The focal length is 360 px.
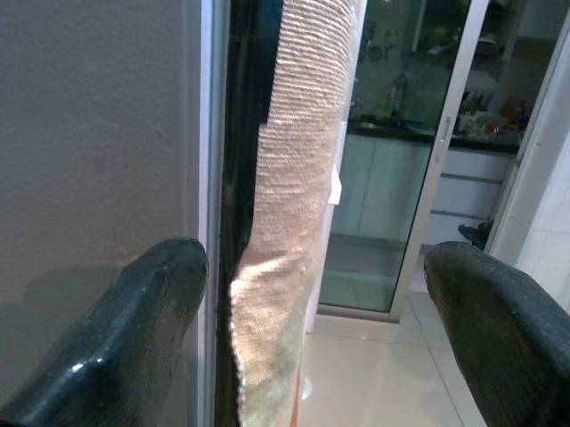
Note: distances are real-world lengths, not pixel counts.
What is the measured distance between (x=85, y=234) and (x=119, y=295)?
6.6cm

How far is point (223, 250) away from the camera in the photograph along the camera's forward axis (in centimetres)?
11.7

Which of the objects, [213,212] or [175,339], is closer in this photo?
[175,339]

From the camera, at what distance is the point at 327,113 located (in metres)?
0.117

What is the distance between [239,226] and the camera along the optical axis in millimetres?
113

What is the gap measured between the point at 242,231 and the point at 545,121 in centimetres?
140.2

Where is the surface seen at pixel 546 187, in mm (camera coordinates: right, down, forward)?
(819, -92, 1157)

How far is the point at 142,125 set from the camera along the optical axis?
107mm

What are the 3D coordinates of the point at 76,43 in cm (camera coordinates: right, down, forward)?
(-5.7, -4.6, 9.6)

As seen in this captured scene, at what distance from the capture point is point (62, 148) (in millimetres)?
108

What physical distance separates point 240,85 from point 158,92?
0.079ft

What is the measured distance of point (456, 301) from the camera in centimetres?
8.5

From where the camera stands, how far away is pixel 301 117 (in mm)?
111

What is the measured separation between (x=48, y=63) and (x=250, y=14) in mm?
57

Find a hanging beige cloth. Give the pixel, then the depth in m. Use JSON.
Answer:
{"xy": [303, 178], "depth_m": 0.121}

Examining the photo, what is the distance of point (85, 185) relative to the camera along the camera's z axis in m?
0.114
